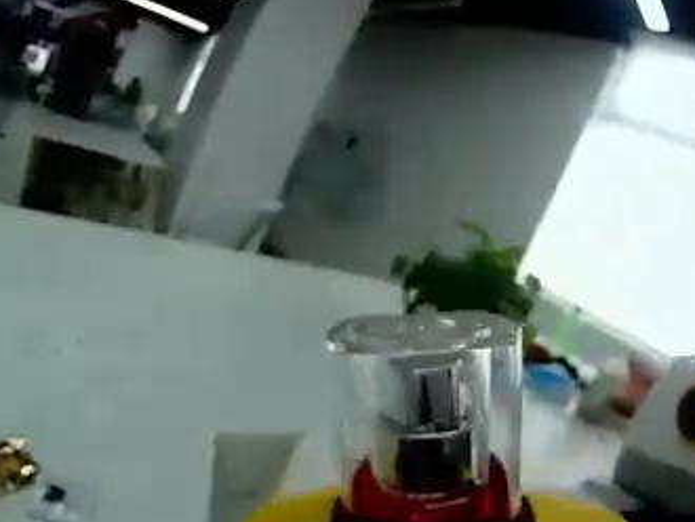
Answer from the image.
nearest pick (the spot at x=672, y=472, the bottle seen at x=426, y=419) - the bottle seen at x=426, y=419
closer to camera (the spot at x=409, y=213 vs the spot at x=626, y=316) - the spot at x=626, y=316
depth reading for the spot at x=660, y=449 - 0.4 ft
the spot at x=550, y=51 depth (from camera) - 8.4 ft
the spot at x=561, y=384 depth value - 3.6 ft
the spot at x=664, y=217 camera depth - 6.3 ft
